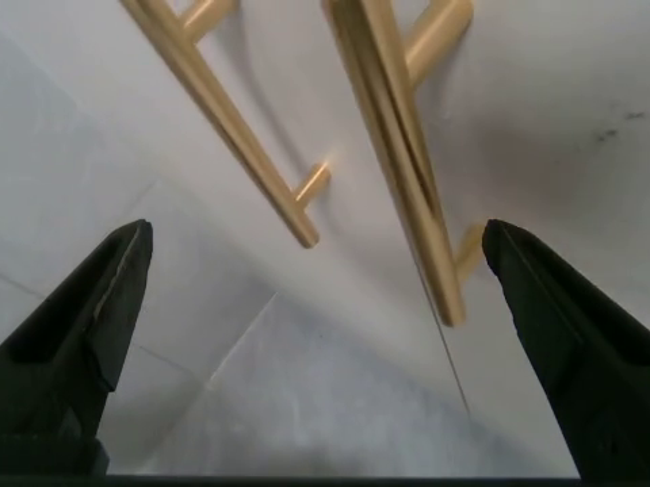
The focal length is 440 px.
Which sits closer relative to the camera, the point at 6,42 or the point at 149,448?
the point at 6,42

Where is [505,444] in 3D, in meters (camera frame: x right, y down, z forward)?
(0.255, 0.286, 0.652)

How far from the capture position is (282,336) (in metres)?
0.851

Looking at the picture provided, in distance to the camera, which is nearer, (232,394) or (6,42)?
(6,42)

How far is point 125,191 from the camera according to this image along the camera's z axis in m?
0.574

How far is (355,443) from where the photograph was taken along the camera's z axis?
717mm

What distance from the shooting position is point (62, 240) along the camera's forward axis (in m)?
0.536

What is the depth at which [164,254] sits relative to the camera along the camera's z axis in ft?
2.175

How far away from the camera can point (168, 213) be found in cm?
63.8

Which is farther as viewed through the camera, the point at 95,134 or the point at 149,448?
the point at 149,448

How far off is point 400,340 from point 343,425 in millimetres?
338

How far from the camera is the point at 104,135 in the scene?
1.731ft

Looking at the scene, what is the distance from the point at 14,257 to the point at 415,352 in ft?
1.554

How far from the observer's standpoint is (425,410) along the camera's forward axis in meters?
0.706

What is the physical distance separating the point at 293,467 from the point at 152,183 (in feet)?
1.681

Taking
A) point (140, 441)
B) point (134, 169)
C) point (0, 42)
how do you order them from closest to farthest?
point (0, 42), point (134, 169), point (140, 441)

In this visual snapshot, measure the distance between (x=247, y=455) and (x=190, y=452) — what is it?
12.2 cm

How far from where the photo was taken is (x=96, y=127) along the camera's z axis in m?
0.516

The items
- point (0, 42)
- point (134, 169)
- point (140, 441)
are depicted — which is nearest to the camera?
point (0, 42)

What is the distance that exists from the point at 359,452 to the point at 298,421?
0.116 metres

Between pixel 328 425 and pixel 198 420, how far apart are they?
26.3 cm

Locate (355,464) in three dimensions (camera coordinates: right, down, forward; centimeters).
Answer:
(4.7, 35.0, 70.6)

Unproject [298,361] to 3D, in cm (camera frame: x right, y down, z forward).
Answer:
(-5.0, 21.8, 81.6)
